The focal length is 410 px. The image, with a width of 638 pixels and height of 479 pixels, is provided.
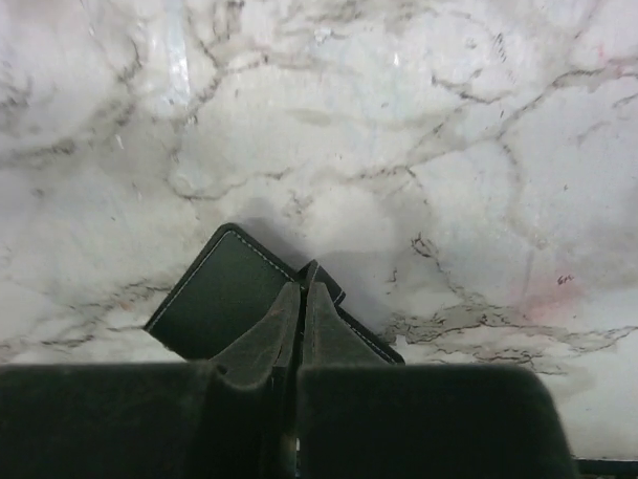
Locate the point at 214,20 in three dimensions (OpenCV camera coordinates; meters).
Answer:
(-0.044, -0.091, 0.170)

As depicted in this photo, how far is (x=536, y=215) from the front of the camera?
0.184 meters

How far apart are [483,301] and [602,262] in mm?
57

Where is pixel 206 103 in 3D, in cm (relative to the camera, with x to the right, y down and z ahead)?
(-4.9, -6.0, 18.1)

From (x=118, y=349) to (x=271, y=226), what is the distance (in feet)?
0.367

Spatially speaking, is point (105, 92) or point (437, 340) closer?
point (105, 92)

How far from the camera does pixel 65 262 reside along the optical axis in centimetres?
20.9

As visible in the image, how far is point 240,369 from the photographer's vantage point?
0.076 m

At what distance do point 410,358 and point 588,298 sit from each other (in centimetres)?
9.1

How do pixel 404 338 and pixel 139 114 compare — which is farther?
pixel 404 338

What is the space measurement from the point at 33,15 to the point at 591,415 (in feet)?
1.078

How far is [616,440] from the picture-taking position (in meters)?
0.217

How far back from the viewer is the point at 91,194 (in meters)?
0.197

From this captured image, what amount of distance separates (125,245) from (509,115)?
0.188m

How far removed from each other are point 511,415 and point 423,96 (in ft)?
0.535

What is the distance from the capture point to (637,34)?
0.525 ft

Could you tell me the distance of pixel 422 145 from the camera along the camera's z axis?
0.179 m

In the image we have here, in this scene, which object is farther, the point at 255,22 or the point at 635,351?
the point at 635,351

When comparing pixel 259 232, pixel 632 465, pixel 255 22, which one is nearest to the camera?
pixel 255 22

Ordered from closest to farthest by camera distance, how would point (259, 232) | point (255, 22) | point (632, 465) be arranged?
point (255, 22) < point (259, 232) < point (632, 465)

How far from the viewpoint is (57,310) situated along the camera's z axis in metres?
0.218

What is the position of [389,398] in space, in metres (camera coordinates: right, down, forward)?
(0.006, 0.012, 0.032)

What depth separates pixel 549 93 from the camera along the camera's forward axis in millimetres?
169
